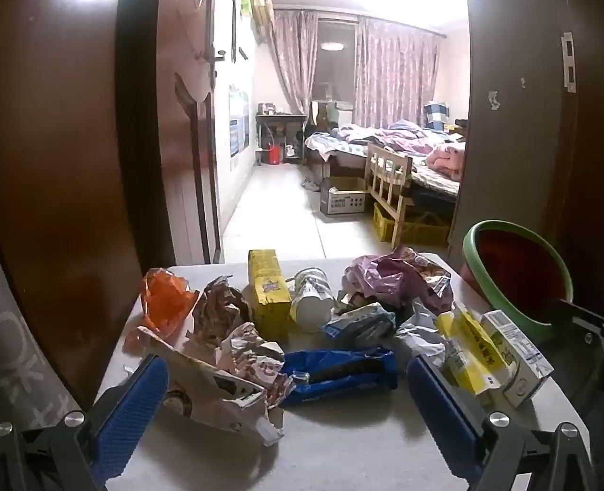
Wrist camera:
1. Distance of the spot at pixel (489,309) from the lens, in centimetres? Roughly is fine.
around 38 centimetres
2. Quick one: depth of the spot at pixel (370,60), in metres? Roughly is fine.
around 3.54 metres
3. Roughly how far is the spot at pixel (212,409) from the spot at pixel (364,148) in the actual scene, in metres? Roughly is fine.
around 2.14 metres
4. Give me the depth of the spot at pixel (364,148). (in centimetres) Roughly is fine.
around 208 centimetres
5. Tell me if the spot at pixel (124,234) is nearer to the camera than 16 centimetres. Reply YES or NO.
NO
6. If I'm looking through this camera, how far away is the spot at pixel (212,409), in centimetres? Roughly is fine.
around 19 centimetres
